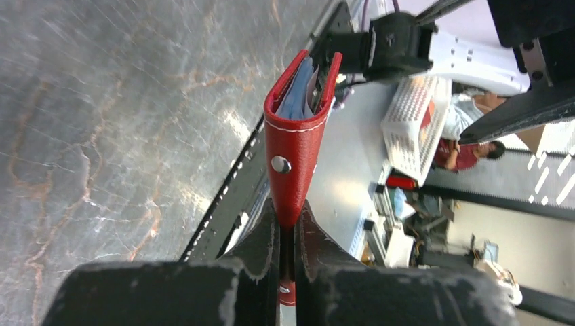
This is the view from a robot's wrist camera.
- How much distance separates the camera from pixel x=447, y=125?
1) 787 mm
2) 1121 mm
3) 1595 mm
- 3
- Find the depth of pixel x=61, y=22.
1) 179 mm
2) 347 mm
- 1
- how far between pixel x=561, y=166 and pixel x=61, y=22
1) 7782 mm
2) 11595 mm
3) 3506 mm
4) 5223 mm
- 4
